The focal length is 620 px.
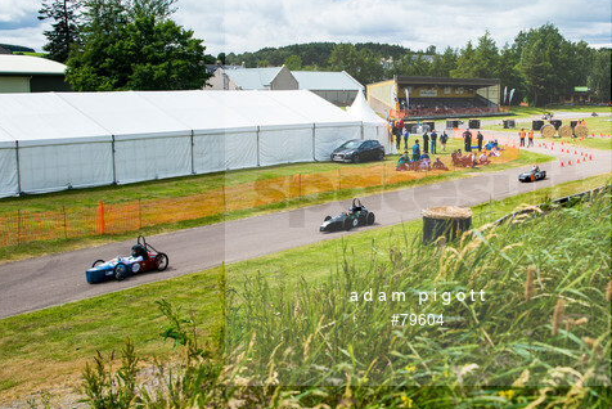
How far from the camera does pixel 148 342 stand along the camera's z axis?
9886 mm

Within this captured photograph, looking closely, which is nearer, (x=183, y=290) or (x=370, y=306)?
(x=370, y=306)

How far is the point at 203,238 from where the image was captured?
670 inches

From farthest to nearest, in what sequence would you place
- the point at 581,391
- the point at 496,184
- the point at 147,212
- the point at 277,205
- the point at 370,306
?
the point at 147,212, the point at 496,184, the point at 277,205, the point at 370,306, the point at 581,391

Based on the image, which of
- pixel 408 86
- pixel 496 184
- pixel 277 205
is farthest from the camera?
pixel 496 184

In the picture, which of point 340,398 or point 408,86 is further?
point 408,86

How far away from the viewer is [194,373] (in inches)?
140

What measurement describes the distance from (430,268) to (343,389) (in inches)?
46.5

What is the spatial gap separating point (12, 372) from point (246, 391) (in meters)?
7.85

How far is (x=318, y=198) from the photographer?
6.80 meters

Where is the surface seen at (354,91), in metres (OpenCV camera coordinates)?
(0.52, -1.18, 6.52)

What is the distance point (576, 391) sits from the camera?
211 cm

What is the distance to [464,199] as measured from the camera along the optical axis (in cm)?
727

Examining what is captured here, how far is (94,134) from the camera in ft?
80.7

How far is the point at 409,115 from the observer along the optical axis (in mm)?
6638

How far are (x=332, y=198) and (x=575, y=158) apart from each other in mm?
13375

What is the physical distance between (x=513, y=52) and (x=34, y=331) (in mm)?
9430

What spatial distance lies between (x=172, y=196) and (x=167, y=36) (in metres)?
28.7

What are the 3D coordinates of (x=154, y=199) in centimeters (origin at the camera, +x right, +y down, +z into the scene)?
(-499, -17, 2247)

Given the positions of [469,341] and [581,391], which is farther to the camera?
[469,341]

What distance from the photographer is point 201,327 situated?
9.53 metres

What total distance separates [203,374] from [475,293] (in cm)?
152

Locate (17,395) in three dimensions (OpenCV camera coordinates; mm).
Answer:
(-3582, 2422, 8755)
